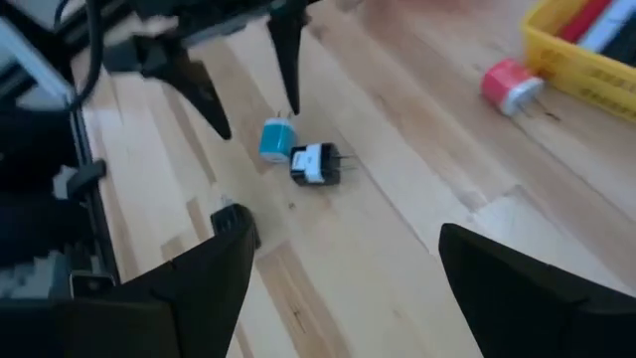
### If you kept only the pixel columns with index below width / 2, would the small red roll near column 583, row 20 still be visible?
No

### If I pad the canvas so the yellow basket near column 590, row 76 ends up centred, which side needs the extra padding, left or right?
Right

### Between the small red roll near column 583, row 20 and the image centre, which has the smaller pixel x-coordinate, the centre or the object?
The centre

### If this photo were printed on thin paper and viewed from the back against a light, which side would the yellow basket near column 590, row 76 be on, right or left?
Left

